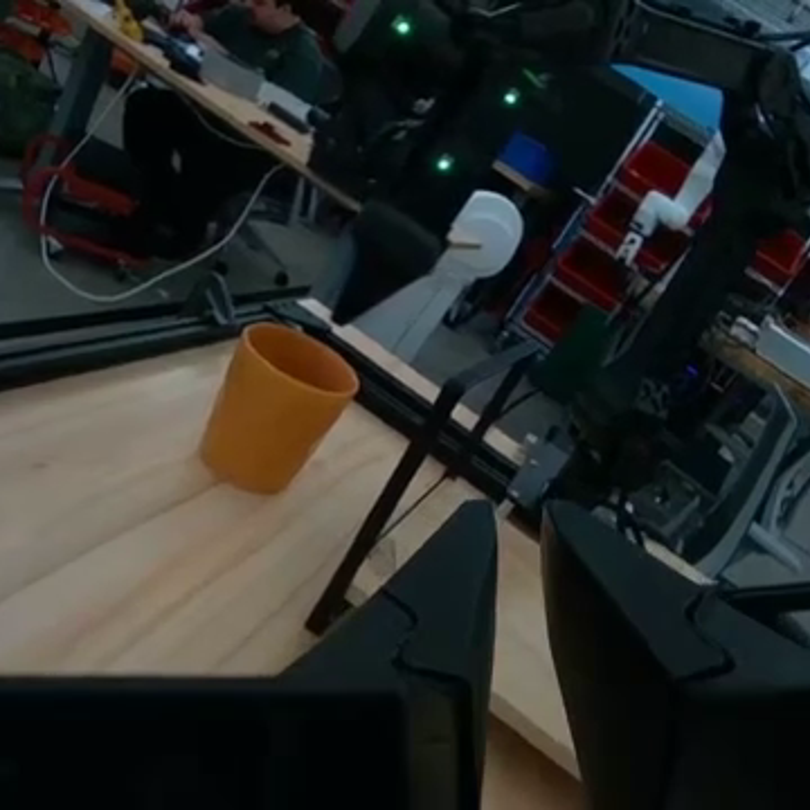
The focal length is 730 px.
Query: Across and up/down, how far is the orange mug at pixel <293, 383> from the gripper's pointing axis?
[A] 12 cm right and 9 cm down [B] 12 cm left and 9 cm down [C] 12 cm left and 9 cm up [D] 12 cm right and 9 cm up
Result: [B] 12 cm left and 9 cm down
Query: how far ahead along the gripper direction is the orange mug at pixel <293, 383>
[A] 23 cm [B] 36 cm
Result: [B] 36 cm
